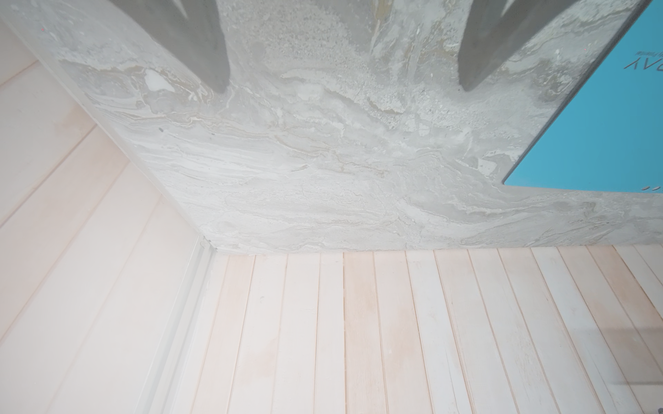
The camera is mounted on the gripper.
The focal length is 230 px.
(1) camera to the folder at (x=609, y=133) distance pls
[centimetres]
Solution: 25.8
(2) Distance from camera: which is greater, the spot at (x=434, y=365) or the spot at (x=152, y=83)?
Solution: spot at (x=434, y=365)
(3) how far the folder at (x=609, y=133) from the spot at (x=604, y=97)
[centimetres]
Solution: 5.9
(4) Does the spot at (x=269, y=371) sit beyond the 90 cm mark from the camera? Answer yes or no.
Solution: no
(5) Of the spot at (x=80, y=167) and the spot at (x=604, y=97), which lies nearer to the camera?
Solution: spot at (x=604, y=97)
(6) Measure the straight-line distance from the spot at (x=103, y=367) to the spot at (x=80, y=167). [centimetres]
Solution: 23.2
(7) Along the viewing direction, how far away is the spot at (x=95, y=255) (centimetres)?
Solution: 28.3
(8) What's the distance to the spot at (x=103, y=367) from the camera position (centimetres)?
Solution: 29.0
